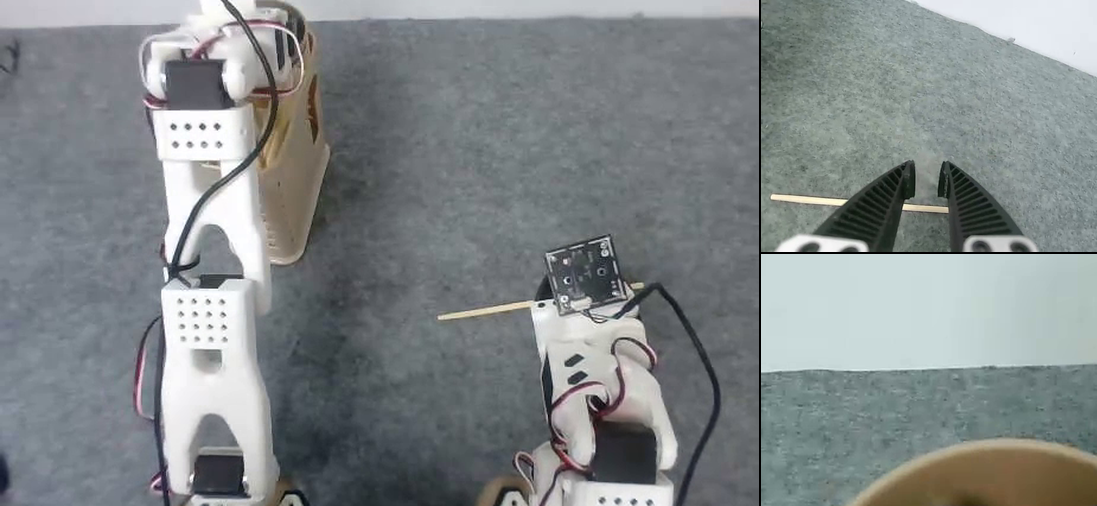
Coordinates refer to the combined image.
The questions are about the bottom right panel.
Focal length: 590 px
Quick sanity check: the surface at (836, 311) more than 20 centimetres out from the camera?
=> Yep.
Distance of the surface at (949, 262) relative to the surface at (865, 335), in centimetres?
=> 5.5 centimetres.
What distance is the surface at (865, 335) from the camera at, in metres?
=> 0.292 metres.
